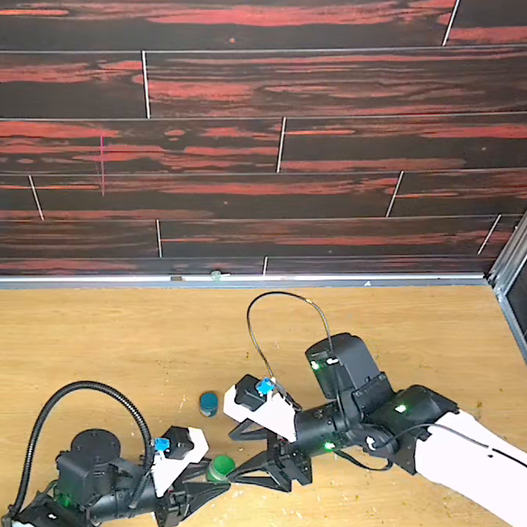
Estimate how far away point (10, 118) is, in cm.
95.2
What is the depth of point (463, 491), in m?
0.544
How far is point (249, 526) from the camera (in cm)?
89.8
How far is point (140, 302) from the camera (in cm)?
120.1
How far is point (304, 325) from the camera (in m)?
1.179
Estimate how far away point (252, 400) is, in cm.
64.7
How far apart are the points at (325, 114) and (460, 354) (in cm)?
52.2
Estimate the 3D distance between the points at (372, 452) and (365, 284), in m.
0.712
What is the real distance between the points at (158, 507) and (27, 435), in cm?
18.7
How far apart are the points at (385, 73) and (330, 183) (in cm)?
21.4
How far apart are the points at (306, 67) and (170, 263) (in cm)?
49.4
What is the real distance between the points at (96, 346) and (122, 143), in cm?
38.7
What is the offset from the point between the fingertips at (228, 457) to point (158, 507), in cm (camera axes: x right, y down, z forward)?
-8.9, 5.5, -3.5
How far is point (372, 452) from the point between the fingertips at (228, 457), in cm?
21.4
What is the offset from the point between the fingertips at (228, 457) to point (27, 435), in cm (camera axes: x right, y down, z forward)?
-25.4, -3.4, -3.1
